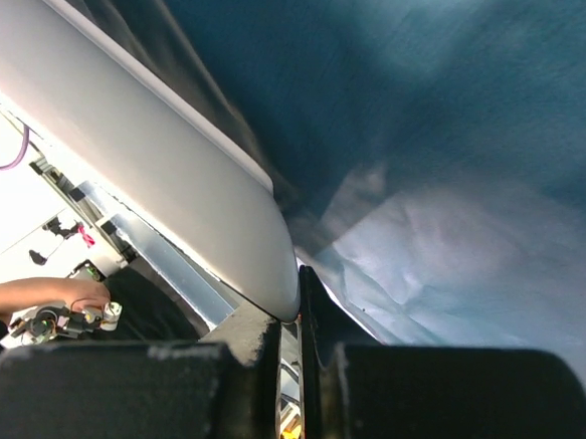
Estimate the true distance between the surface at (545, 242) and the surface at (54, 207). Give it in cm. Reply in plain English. The distance separating the surface at (545, 242) and the surface at (54, 207) is roughly 266.7 centimeters.
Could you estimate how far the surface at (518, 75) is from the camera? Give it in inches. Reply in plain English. The surface at (518, 75) sits 3.2 inches from the camera.
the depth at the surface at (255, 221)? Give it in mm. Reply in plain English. The z-distance from the camera to the surface at (255, 221) is 99 millimeters.
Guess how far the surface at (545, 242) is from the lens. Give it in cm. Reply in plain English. The camera is separated from the surface at (545, 242) by 10.4 centimeters.
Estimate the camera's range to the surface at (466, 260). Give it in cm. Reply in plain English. From where the picture was taken, the surface at (466, 260) is about 13.1 centimeters away.
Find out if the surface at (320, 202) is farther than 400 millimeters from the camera No.
